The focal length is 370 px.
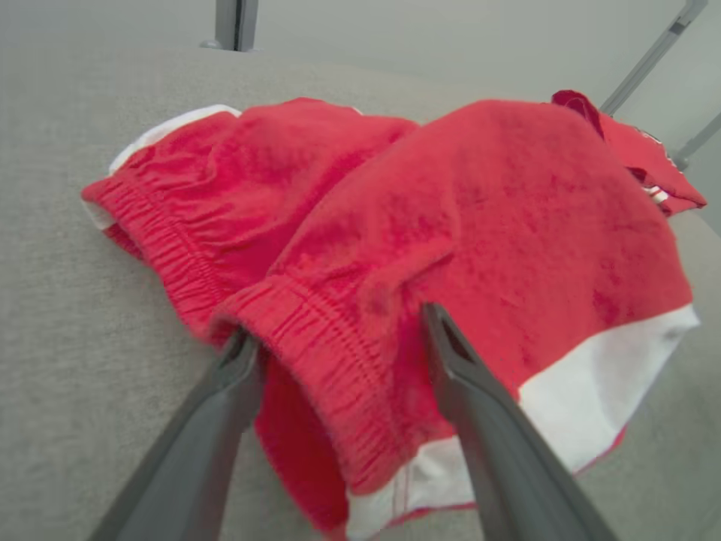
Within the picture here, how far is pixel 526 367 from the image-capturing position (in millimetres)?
124

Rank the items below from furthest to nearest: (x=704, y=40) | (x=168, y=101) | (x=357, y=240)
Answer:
(x=704, y=40), (x=168, y=101), (x=357, y=240)

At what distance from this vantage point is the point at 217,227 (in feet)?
0.483

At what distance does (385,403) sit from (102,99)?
26.8 centimetres

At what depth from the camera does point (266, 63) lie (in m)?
0.347

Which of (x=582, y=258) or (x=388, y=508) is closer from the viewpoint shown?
(x=388, y=508)

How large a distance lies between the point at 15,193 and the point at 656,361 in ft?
0.931

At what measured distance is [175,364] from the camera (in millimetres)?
152

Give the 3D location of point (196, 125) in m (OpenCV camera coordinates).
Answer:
(-0.077, -0.068, 0.176)

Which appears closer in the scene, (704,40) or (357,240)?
(357,240)

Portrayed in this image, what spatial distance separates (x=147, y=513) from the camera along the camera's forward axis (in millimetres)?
51

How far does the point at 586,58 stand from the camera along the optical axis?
963mm

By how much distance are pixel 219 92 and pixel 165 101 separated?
0.046m

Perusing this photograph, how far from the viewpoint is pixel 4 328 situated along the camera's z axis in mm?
137

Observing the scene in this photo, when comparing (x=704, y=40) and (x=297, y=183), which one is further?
(x=704, y=40)

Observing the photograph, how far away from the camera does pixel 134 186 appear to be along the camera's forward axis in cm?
15.6

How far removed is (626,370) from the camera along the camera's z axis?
12.8cm

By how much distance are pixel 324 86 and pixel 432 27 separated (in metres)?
0.513

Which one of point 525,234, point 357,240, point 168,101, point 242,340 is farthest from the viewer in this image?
point 168,101

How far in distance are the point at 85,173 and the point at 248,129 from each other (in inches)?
3.87

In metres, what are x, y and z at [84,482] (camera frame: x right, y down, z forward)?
(-0.095, 0.073, 0.120)

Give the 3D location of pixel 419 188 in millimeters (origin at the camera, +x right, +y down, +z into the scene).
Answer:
(20, -27, 123)

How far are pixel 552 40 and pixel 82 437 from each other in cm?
110.4
